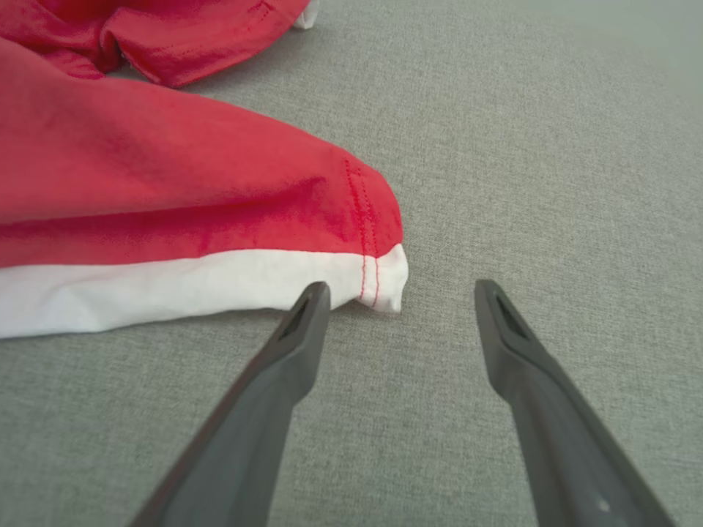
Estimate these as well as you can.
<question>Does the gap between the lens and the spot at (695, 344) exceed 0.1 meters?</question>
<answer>Yep.</answer>
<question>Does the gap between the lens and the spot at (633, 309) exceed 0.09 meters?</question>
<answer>Yep.</answer>
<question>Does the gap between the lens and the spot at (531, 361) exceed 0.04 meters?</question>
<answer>Yep.</answer>
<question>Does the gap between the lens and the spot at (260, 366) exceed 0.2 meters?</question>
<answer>Nope.</answer>
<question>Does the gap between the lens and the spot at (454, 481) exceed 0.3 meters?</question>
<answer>Nope.</answer>
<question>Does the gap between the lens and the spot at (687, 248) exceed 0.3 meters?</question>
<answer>Nope.</answer>
